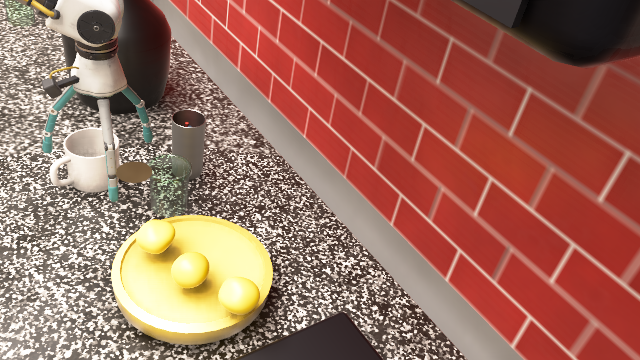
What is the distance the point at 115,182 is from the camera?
0.935 meters

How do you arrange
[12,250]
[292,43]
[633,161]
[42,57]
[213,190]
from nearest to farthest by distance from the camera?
[633,161], [12,250], [213,190], [292,43], [42,57]

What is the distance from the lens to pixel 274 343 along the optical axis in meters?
0.836

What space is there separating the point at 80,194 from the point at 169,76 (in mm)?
454

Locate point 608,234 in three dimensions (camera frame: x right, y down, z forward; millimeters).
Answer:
(357, 67, 734)

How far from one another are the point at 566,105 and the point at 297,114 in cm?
64.3

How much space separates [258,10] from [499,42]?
0.657 m

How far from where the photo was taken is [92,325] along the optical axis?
83.5cm

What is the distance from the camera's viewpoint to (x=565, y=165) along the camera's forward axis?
76.0cm

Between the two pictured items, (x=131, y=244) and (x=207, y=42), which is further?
(x=207, y=42)

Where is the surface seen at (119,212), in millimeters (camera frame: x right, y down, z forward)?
(-344, 56, 1018)

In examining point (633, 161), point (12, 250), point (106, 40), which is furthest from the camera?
point (12, 250)

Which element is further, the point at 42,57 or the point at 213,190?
the point at 42,57

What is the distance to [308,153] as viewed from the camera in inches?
60.03

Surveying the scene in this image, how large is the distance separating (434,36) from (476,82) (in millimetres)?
103

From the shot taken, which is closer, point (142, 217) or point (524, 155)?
point (524, 155)

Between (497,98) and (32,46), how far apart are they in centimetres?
110.9

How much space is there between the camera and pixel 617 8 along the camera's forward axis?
13.07 inches

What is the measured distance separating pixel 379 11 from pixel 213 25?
652 mm

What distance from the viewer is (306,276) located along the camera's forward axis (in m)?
0.974

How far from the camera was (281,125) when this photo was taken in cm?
160.6

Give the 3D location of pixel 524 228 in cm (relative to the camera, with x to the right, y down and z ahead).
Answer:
(28.9, 6.9, 84.0)

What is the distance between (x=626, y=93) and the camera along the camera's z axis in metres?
0.673
